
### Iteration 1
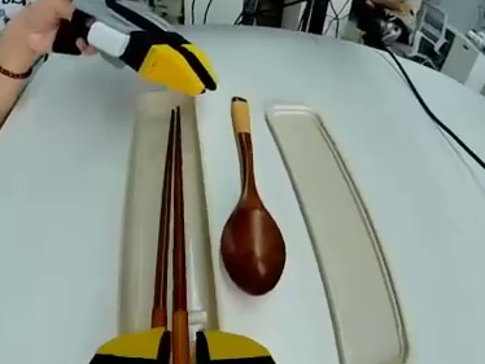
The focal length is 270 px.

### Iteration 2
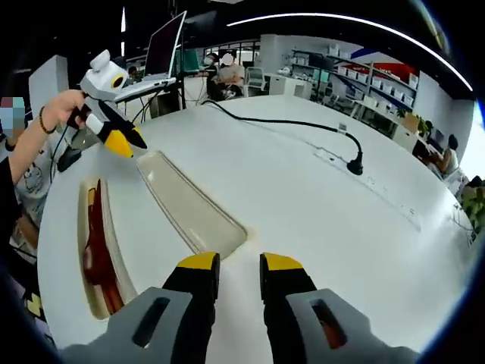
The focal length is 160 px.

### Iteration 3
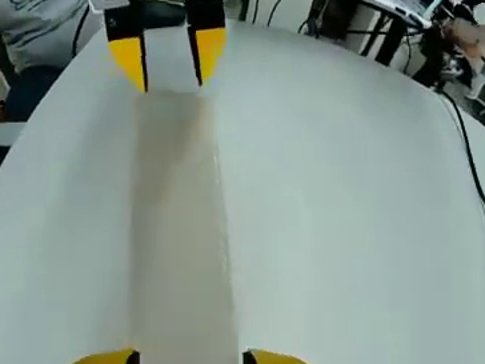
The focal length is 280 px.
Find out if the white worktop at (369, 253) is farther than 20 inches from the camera no
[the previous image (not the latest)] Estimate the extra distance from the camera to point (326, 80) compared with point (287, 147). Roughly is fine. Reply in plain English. I'd say 91 inches.
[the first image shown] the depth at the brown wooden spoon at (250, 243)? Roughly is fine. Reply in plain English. About 6 inches.
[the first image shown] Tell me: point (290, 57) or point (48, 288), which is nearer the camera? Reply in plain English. Point (48, 288) is in front.
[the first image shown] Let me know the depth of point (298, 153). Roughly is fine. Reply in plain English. Roughly 9 inches from the viewpoint.
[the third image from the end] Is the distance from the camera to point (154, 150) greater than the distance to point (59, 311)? yes
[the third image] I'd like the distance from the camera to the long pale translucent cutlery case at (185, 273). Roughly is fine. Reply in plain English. Its depth is about 7 inches.
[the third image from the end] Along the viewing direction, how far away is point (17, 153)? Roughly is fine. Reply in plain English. Approximately 8 inches.
